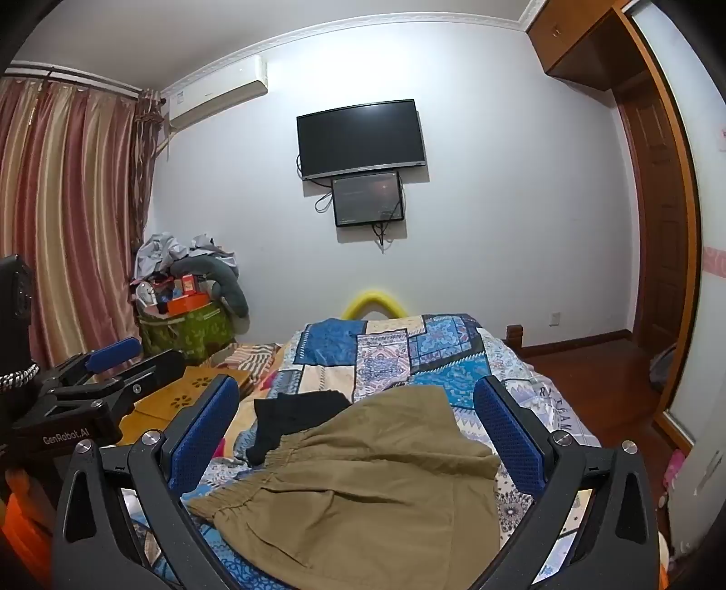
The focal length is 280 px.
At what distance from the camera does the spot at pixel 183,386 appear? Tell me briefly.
About 0.84 meters.
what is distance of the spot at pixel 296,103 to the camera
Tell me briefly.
I'd estimate 1.48 meters.
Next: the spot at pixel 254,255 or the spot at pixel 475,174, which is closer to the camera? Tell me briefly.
The spot at pixel 475,174 is closer.
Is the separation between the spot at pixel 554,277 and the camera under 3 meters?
Yes
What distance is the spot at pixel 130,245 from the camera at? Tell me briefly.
The spot at pixel 130,245 sits about 1.56 meters away.
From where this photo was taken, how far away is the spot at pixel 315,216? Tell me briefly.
Roughly 1.66 meters from the viewpoint.
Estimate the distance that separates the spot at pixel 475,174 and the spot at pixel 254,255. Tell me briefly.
1.50 meters or so.
